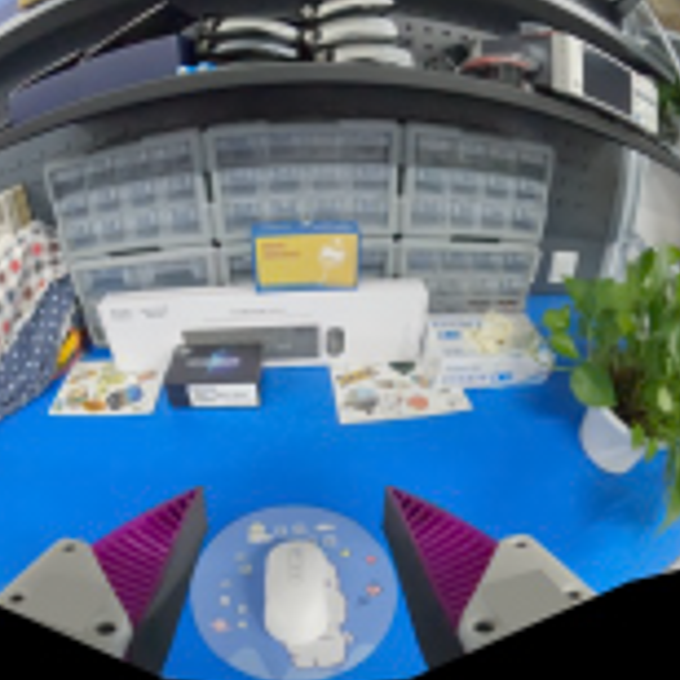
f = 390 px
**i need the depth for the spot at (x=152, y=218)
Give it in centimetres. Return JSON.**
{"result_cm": 53.6}

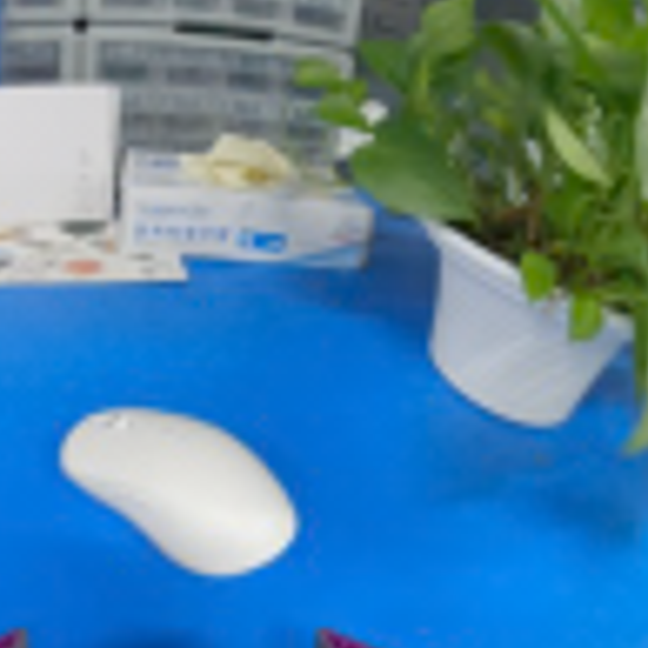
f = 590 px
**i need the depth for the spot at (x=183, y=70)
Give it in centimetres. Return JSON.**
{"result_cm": 54.9}

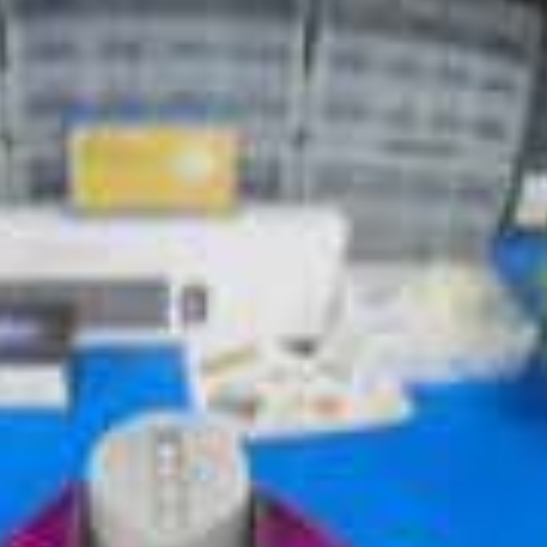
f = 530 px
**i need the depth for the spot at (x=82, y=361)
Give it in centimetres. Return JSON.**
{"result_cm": 49.7}

